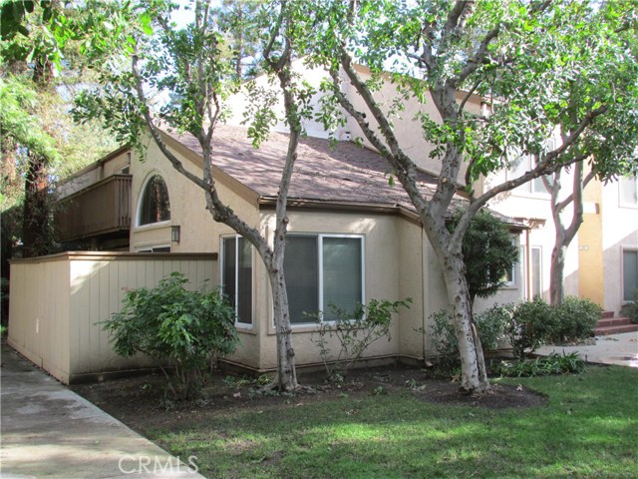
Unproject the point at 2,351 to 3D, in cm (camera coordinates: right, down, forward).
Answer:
(-730, 259, 1302)

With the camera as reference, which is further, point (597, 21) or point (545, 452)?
point (597, 21)

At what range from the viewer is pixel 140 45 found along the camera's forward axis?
8.38 meters

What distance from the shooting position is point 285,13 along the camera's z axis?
307 inches

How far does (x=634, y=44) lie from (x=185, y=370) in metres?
8.88

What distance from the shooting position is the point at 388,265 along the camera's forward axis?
35.1ft

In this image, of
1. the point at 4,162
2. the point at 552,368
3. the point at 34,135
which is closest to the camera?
the point at 552,368

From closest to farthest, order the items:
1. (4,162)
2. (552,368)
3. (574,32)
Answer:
(574,32)
(552,368)
(4,162)

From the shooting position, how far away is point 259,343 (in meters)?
9.14

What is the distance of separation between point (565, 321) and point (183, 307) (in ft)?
27.5

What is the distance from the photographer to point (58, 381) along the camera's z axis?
9.48 metres

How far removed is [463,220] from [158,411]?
4.78 metres

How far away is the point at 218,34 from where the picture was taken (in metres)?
8.28

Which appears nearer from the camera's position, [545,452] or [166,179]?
[545,452]

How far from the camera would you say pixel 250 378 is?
9.22m

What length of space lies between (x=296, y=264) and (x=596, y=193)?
11.1 m

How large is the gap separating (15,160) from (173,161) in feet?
29.1

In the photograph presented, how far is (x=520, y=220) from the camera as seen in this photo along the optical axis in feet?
44.1

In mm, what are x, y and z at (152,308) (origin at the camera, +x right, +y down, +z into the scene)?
(-2232, 926, 7551)

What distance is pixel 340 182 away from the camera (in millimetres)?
11516

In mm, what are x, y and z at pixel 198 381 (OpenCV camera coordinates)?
(-1653, 1955, 7773)

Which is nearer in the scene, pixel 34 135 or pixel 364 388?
pixel 364 388

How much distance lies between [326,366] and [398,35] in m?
5.22
